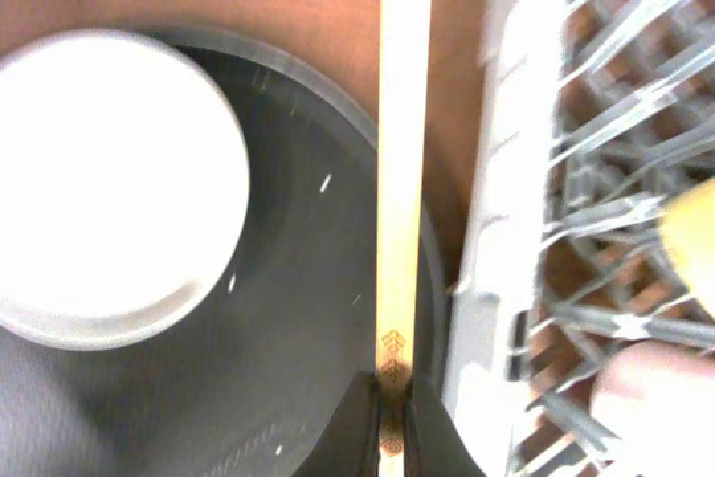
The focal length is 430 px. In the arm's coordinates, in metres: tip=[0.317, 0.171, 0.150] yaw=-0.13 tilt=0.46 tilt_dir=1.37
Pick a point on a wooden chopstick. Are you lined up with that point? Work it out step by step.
Wooden chopstick: pixel (403, 199)
Going straight down, the gripper lands at: (388, 395)
Offset right in the image ≈ 0.002 m
Offset up in the image ≈ 0.041 m
Image right, in the arm's axes = (cos(yaw), sin(yaw)) = (cos(-0.13), sin(-0.13)) = (0.992, -0.130)
Image up, in the arm's axes = (-sin(yaw), cos(yaw)) = (0.130, 0.992)
Move = offset right × image right + offset up × image up = 0.002 × (0.992, -0.130) + 0.041 × (0.130, 0.992) = (0.007, 0.040) m
New position = tip + move = (0.317, 0.171) + (0.007, 0.040) = (0.324, 0.211) m
Length of the move = √(0.007² + 0.040²) = 0.041 m
Lined up (within 0.02 m)? 0.041 ≥ 0.02, so no
